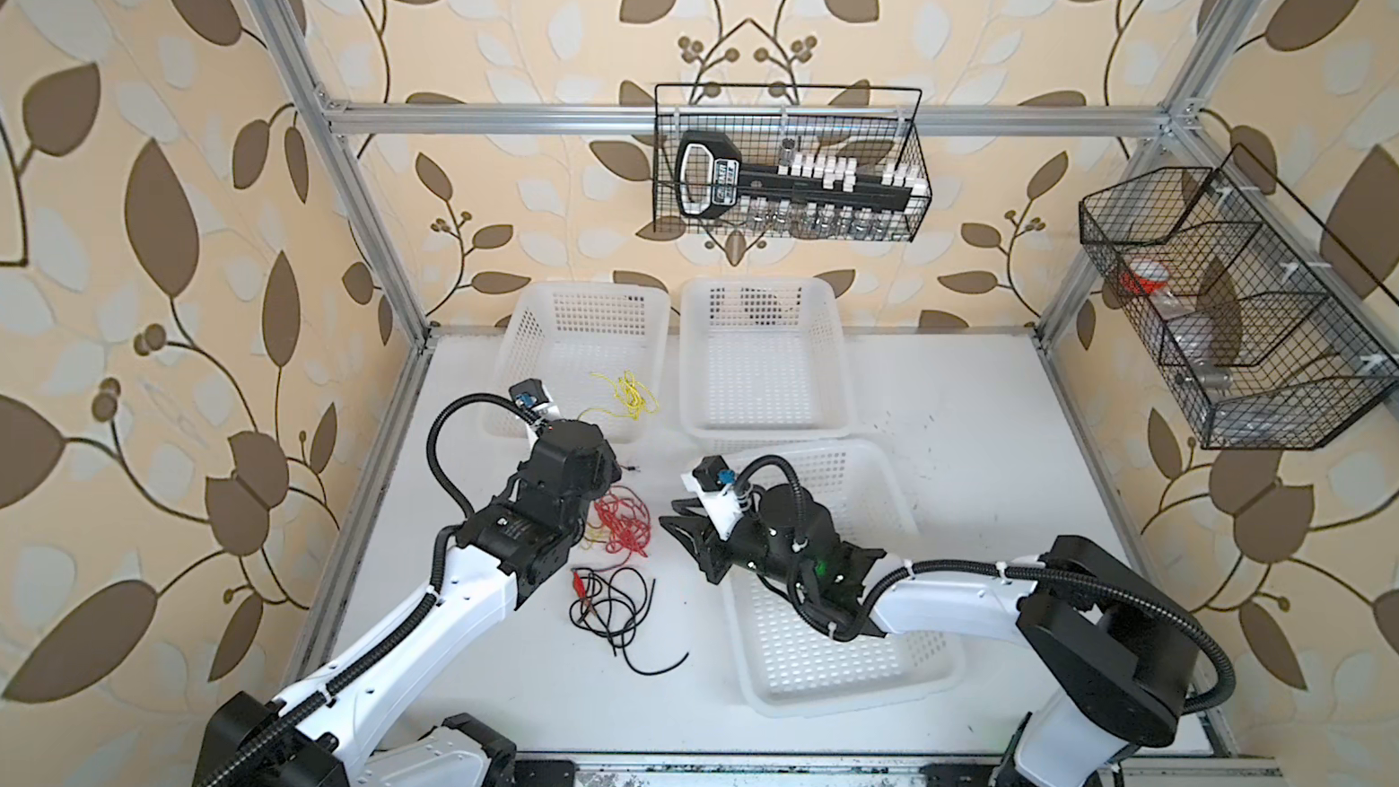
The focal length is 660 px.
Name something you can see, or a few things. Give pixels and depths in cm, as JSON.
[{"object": "red capped item", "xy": [1145, 277], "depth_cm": 81.8}, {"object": "black tool with handle", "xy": [712, 180], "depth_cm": 85.6}, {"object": "back middle white basket", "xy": [762, 361], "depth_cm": 118.4}]
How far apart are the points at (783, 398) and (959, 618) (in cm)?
61.9
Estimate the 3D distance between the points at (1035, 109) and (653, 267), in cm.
61.9
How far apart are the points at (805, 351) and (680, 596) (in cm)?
50.3
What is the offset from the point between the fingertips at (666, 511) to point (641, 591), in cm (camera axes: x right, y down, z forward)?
-3.6, 11.7, 6.2
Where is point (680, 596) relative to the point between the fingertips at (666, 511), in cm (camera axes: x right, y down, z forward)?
1.6, 12.8, 8.0
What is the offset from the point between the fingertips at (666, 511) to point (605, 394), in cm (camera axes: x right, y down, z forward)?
-7.8, -14.6, 1.8
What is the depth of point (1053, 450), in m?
1.066
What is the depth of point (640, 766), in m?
0.781
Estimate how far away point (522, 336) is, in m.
1.119
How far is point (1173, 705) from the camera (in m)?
0.447
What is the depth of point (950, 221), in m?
1.070
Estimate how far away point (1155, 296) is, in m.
0.827
